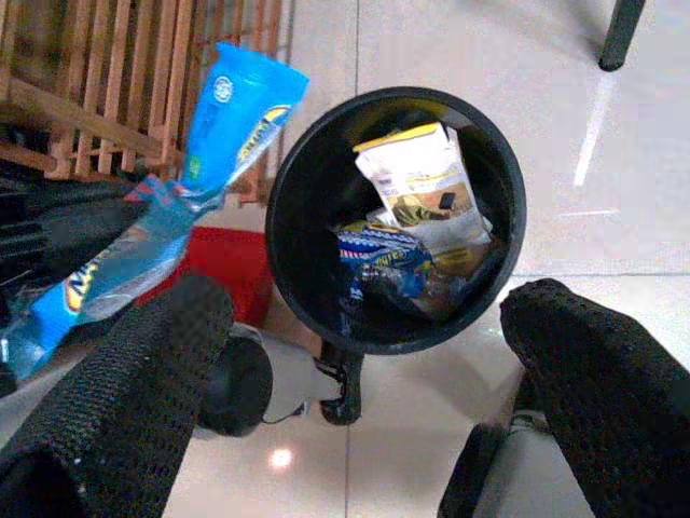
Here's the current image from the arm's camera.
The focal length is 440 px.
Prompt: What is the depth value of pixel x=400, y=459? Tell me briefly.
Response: 64.0 centimeters from the camera.

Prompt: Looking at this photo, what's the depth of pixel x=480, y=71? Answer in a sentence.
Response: I'd say 65.0 centimeters.

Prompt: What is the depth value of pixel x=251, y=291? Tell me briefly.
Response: Approximately 72.7 centimeters.

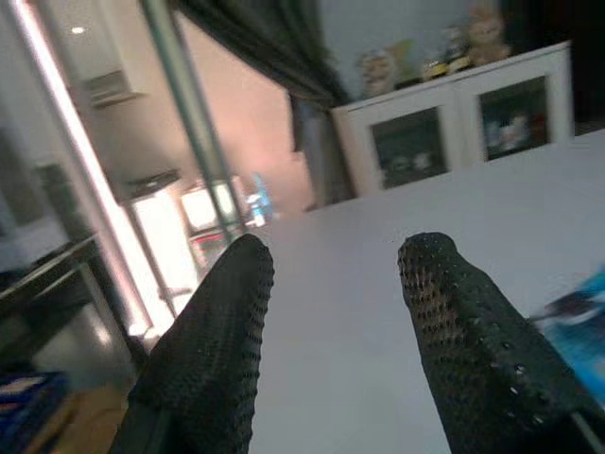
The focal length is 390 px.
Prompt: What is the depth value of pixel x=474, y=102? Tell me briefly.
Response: 118.8 centimeters from the camera.

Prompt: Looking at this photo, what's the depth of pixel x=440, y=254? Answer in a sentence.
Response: I'd say 8.5 centimeters.

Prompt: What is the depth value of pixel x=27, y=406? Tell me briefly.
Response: Approximately 87.8 centimeters.

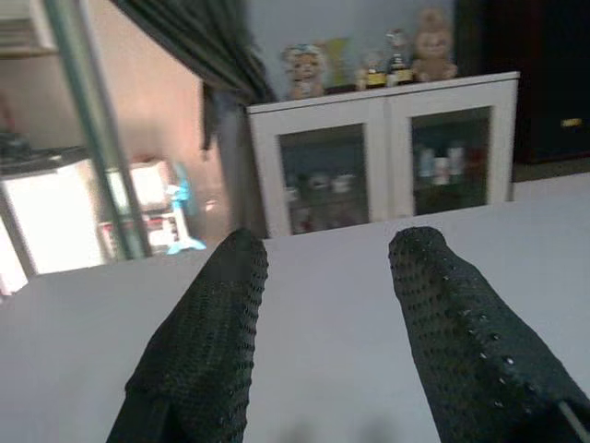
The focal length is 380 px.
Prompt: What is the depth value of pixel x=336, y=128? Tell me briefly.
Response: 97.0 centimeters from the camera.

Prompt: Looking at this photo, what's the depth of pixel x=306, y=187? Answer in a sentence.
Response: I'd say 103.6 centimeters.

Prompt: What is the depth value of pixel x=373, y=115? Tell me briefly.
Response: Approximately 96.3 centimeters.

